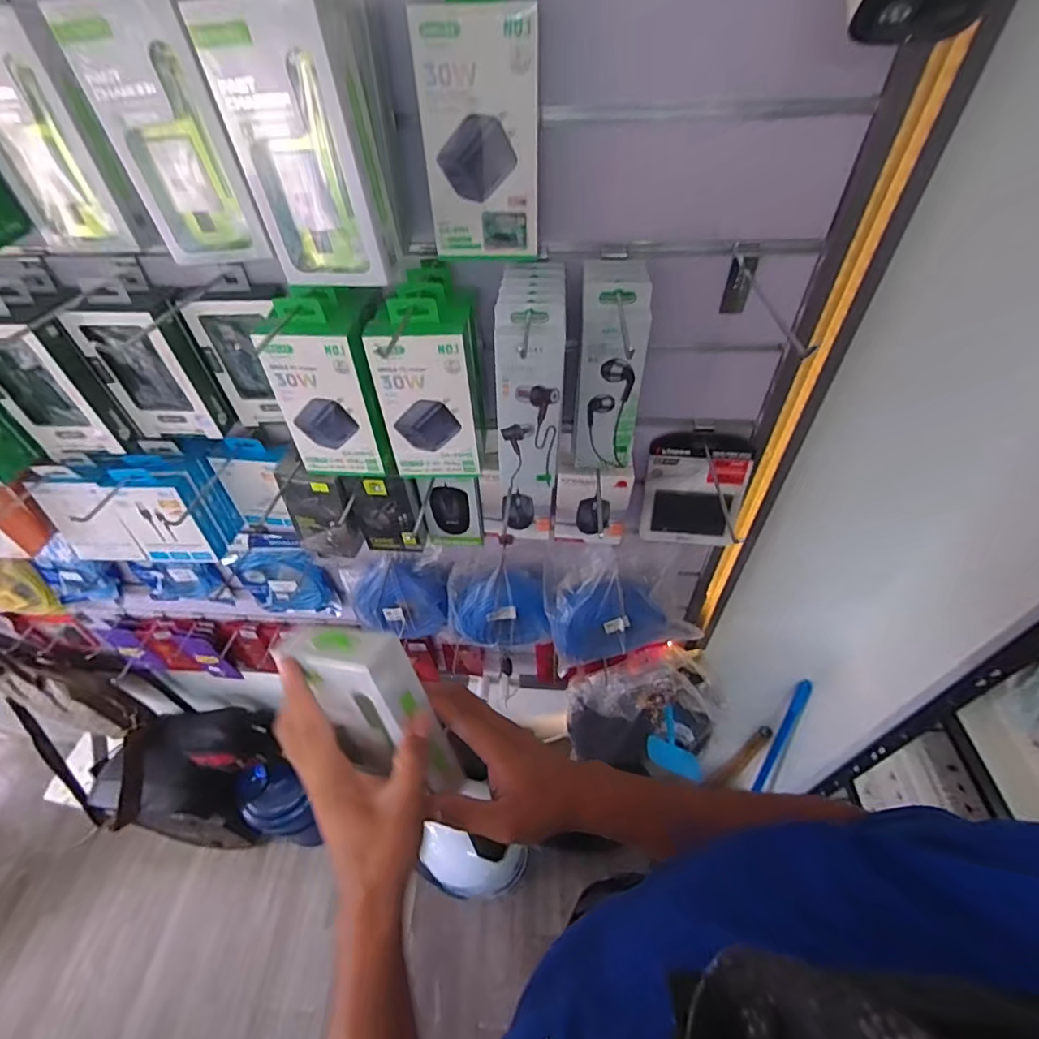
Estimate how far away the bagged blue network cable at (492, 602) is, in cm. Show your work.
Opposite edges: (448, 603), (545, 603)
Physical size ≈ 16.6 cm
Size in pixels = 545 - 448 = 97 px
Focal length ≈ 510 px
Distance from the camera = focal length * physical size / size in pixels = 510 * 16.6 / 97 = 87.3 cm
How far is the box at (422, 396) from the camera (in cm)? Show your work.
Opposite edges: (414, 296), (432, 477)
Physical size ≈ 18.2 cm
Size in pixels = sqrt((432 - 414)^2 + (477 - 296)^2) = 182 px
Distance from the camera = focal length * physical size / size in pixels = 510 * 18.2 / 182 = 51.0 cm
